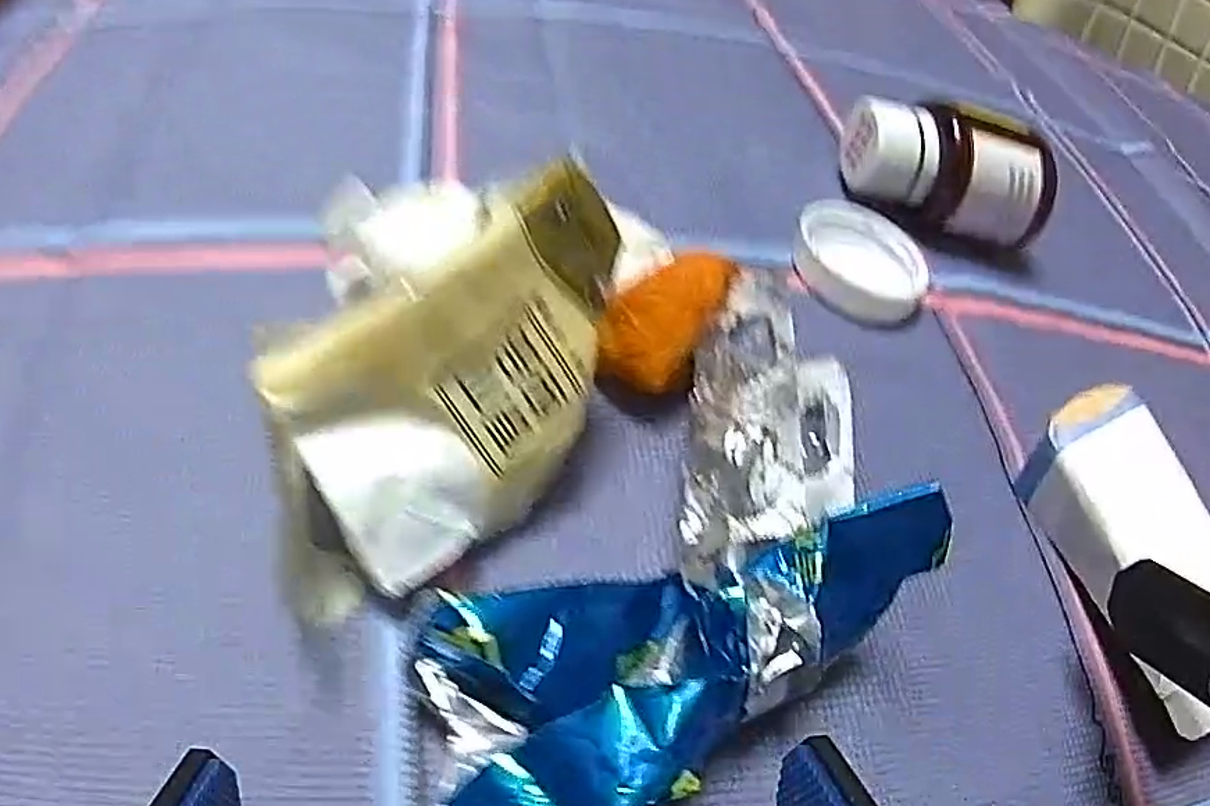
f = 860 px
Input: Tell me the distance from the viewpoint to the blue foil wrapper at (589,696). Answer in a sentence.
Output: Judging by eye, the blue foil wrapper at (589,696) is 12 cm from the camera.
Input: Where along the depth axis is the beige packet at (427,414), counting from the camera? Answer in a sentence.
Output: The beige packet at (427,414) is at a depth of 14 cm.
